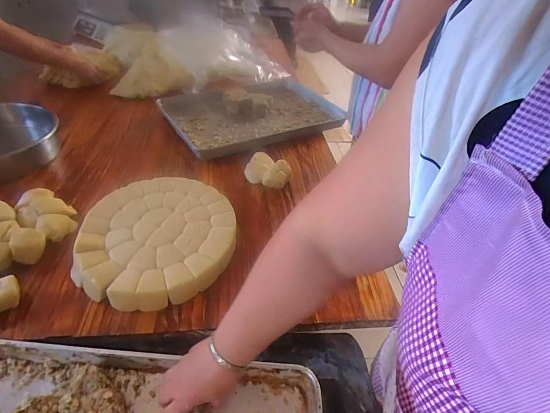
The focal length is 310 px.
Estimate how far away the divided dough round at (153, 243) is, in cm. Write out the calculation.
Endpoints: (73, 243), (235, 243)
Real size ~ 34.0 cm
Size in pixels = 235 - 73 = 162 px
Depth = focal length * real size / size in pixels = 310 * 34.0 / 162 = 65.1 cm
